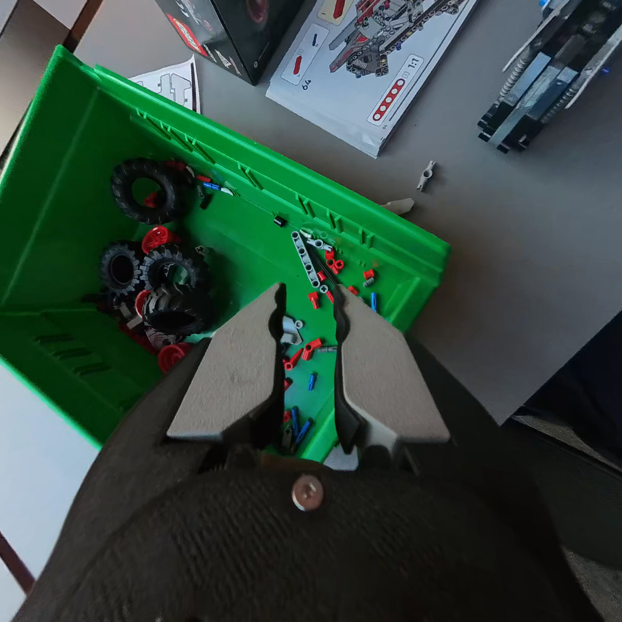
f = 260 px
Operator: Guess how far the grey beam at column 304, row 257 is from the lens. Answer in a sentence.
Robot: From where the picture was taken, the grey beam at column 304, row 257 is about 9.2 inches away.
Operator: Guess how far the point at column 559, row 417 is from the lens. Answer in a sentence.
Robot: From where the picture was taken, the point at column 559, row 417 is about 15.1 inches away.
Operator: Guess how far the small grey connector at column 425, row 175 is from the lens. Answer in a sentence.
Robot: From where the picture was taken, the small grey connector at column 425, row 175 is about 8.7 inches away.
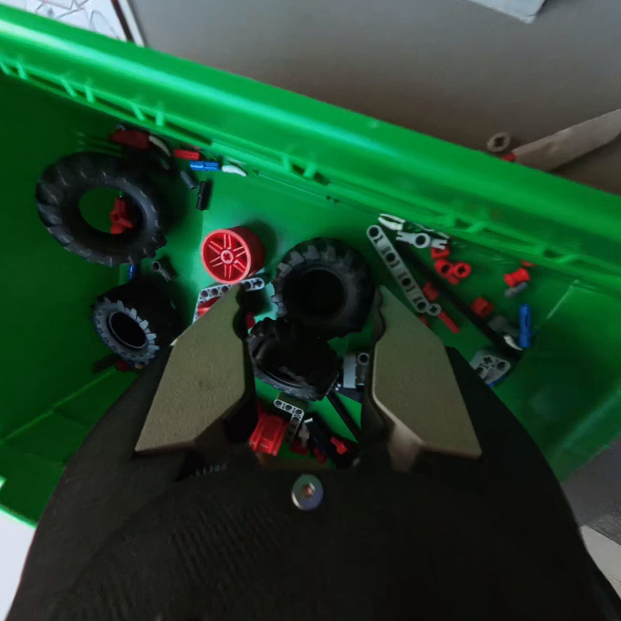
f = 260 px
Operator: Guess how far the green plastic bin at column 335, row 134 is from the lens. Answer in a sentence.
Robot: From where the picture was taken, the green plastic bin at column 335, row 134 is about 1.8 inches away.
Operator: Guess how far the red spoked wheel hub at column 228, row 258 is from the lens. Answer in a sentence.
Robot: From where the picture was taken, the red spoked wheel hub at column 228, row 258 is about 5.9 inches away.
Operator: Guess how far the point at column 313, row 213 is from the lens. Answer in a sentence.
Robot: From where the picture was taken, the point at column 313, row 213 is about 5.7 inches away.
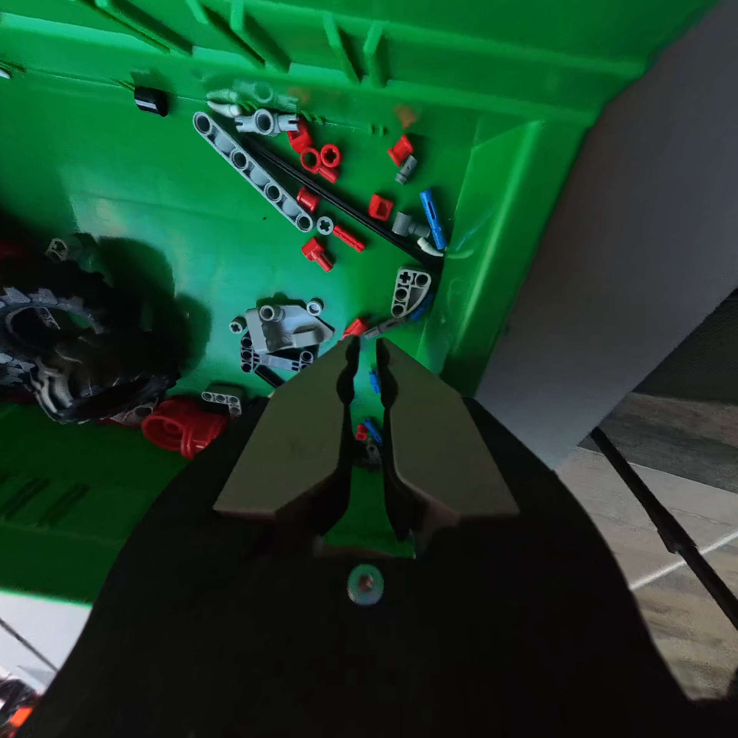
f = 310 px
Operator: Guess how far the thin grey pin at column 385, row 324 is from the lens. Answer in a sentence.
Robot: From where the picture was taken, the thin grey pin at column 385, row 324 is about 6.2 inches away.
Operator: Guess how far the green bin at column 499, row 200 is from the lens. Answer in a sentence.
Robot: From where the picture was taken, the green bin at column 499, row 200 is about 3.5 inches away.
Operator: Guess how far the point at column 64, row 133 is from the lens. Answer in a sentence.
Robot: From where the picture was taken, the point at column 64, row 133 is about 5.0 inches away.
